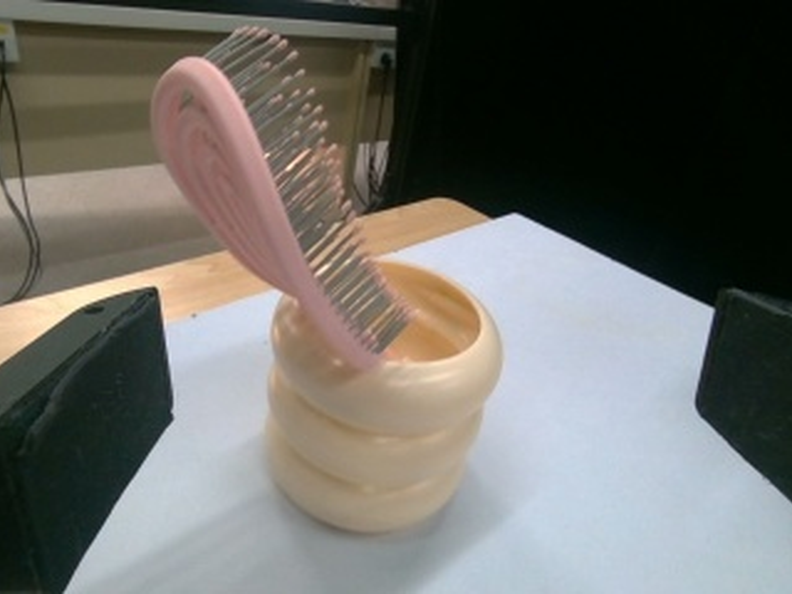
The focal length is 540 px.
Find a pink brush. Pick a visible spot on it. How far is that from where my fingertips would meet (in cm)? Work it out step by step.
Where the fingertips would meet: pixel (424, 306), depth ≈ 11.2 cm
Pink brush: pixel (251, 159), depth ≈ 12.6 cm
Forward = object depth - fingertip depth = 12.6 - 11.2 = 1.4 cm
Right of the fingertips ≈ -3.9 cm
Down from the fingertips ≈ -3.4 cm
Total distance = sqrt(forward^2 + right^2 + down^2) = sqrt(1.4^2 + (-3.9)^2 + (-3.4)^2) = 5.4 cm
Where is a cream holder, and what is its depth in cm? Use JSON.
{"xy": [370, 429], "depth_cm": 21.3}
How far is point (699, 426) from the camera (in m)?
0.352
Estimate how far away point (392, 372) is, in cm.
20.4
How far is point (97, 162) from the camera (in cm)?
137.2
